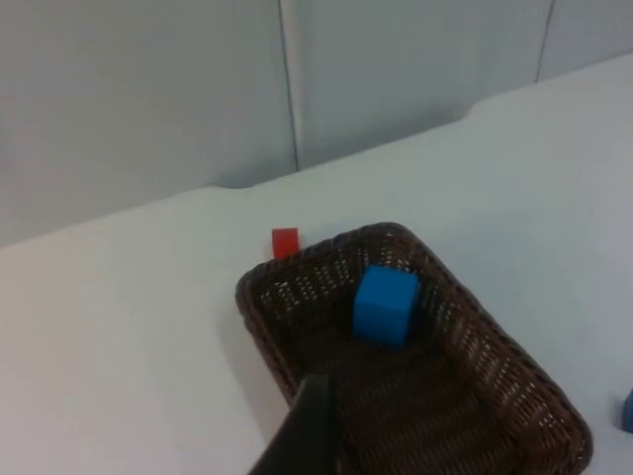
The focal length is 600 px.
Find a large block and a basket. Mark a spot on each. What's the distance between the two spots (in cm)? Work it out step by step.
Large block: at (385, 304), depth ≈ 54.6 cm
Basket: at (259, 317), depth ≈ 53.7 cm
Offset in the image plane ≈ 11.3 cm
Depth offset = 54.6 - 53.7 = 0.9 cm
Total distance = sqrt(offset in the image plane^2 + depth offset^2) = sqrt(11.3^2 + 0.9^2) = 11.3 cm
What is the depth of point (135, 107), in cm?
68.2
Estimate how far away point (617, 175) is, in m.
0.770
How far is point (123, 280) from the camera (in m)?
0.674
